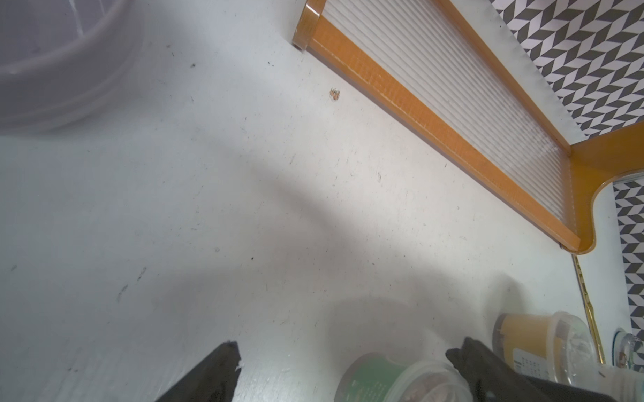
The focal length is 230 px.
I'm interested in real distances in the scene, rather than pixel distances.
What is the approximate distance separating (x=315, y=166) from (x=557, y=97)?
661 mm

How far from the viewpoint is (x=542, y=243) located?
1.165 ft

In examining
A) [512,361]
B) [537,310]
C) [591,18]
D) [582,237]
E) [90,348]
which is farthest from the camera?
[591,18]

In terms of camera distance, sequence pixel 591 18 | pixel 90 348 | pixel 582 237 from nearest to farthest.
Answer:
1. pixel 90 348
2. pixel 582 237
3. pixel 591 18

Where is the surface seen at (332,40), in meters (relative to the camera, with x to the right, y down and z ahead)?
(0.009, -0.120, 0.192)

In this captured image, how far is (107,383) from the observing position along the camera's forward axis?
4.45 inches

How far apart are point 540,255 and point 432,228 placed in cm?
25.3

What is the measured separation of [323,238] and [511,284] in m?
0.279

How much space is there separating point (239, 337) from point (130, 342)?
0.052 m

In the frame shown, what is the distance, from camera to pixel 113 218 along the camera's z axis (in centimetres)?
12.8

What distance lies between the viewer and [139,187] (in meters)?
0.136

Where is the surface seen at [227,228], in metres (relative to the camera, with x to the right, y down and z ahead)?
(-0.060, 0.017, 0.151)

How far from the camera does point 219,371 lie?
0.080 meters

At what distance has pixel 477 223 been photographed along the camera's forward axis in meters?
0.280

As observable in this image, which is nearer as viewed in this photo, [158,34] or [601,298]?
[158,34]

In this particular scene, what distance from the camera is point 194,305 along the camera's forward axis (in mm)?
134

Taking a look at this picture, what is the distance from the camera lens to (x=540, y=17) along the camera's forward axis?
16.53 inches

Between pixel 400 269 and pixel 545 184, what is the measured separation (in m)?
0.363

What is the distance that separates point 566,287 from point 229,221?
526 millimetres

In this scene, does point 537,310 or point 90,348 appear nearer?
point 90,348

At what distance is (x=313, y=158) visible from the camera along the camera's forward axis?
0.191 m

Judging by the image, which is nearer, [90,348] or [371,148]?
[90,348]

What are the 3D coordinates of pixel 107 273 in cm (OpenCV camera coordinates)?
(-10.8, 3.5, 12.2)
